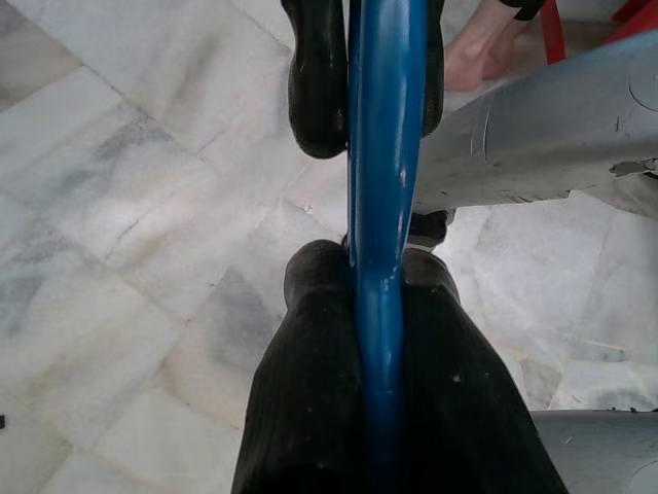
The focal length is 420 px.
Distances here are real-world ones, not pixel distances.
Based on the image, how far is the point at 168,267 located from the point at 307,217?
28.9 centimetres

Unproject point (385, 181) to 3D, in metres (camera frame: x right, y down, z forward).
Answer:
(0.008, -0.011, 0.065)

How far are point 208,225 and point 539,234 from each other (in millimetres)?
713

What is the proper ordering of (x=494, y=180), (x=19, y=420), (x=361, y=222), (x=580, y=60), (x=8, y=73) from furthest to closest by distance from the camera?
(x=8, y=73)
(x=19, y=420)
(x=494, y=180)
(x=580, y=60)
(x=361, y=222)

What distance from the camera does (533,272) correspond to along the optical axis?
2.966 feet

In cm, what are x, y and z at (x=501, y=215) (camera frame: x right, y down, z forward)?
(36.8, -7.5, 91.5)

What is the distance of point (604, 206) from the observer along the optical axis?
960 mm

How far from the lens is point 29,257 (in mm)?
769

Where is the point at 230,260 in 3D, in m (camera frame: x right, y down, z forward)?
(-0.203, 0.023, 0.814)

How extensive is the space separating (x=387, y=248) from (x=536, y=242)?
3.140ft

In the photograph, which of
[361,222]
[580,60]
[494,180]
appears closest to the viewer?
[361,222]

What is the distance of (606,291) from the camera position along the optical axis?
0.926 meters

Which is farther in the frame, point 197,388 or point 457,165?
point 197,388

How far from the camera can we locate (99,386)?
0.743 m

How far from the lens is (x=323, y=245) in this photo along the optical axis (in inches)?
3.68

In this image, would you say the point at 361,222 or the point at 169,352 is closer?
the point at 361,222

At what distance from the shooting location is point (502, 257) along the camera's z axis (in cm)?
89.7

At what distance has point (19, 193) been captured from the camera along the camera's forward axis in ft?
2.584

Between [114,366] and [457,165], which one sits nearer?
[457,165]

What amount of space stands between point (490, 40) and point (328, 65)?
88.3cm

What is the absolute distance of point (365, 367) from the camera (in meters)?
0.066

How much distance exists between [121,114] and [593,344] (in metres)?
1.107

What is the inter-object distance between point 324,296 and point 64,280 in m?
0.860
